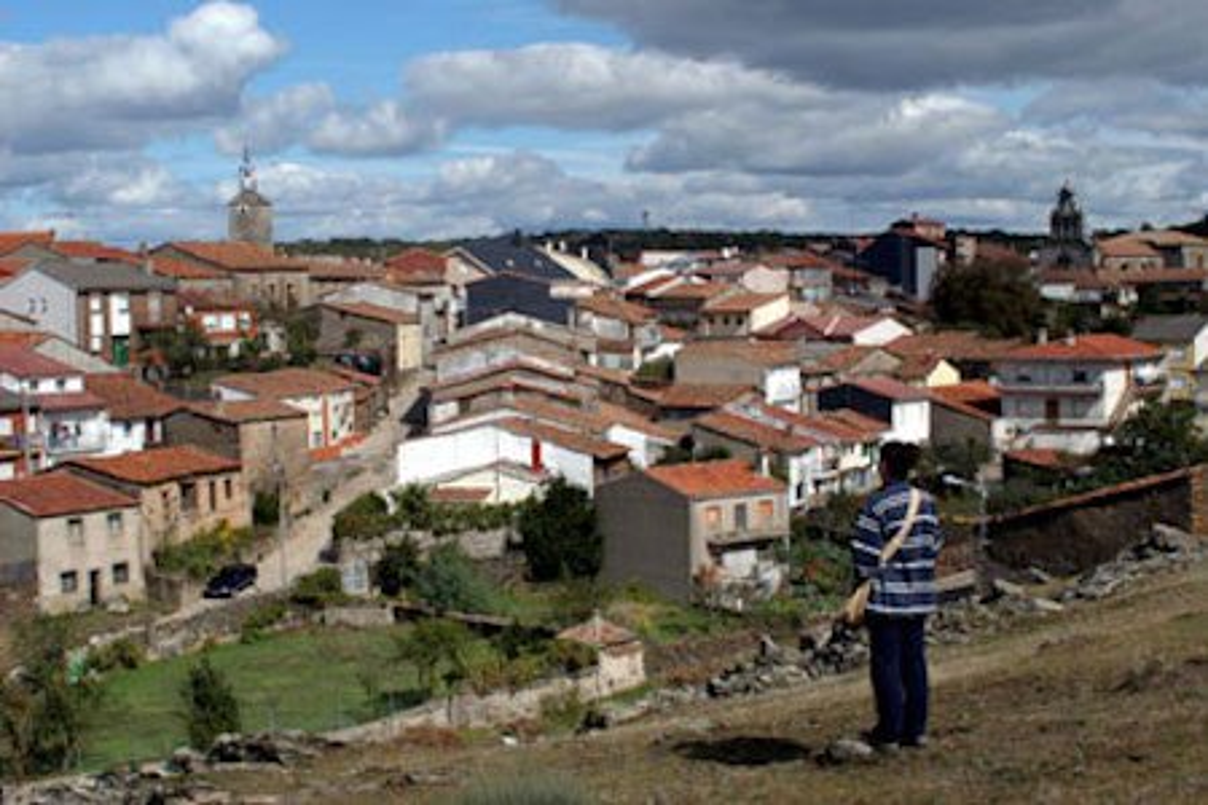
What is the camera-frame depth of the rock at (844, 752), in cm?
1061.7
